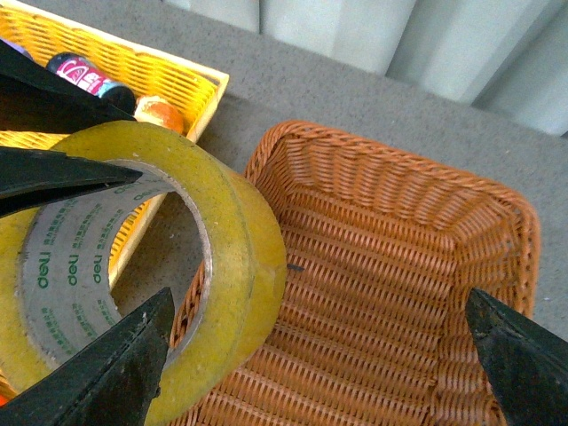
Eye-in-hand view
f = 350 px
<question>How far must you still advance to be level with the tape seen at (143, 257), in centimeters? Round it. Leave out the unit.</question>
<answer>19</answer>
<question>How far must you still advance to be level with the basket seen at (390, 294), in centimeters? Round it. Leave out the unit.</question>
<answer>16</answer>
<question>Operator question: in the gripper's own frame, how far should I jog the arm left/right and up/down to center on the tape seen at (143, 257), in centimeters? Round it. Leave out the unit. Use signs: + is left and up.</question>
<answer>14, -13</answer>
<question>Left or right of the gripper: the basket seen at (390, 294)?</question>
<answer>right</answer>
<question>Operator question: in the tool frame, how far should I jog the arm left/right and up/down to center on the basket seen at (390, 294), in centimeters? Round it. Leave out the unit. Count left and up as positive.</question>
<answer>-9, -15</answer>
